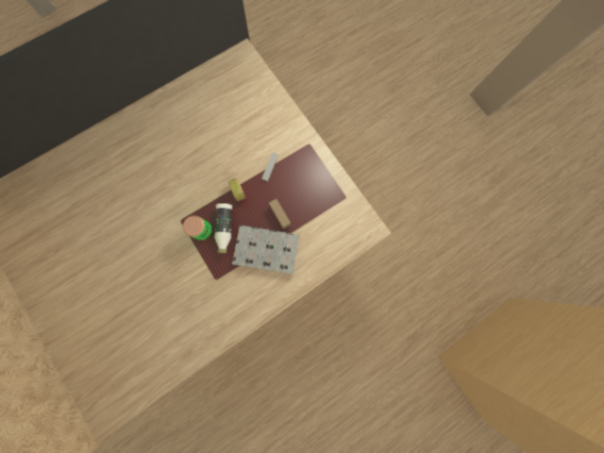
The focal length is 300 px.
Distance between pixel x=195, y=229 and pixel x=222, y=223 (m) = 0.099
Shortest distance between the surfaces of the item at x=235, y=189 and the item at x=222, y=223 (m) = 0.027
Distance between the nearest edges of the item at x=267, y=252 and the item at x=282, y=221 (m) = 0.015
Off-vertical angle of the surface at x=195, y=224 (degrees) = 89
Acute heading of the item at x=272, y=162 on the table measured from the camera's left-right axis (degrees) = 70
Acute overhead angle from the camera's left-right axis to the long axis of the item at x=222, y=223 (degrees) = 90
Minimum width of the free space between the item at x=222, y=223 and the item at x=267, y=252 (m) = 0.024
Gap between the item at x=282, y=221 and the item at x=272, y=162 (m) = 0.091
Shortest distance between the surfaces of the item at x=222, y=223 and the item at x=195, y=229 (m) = 0.020
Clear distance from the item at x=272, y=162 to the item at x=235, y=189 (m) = 0.087
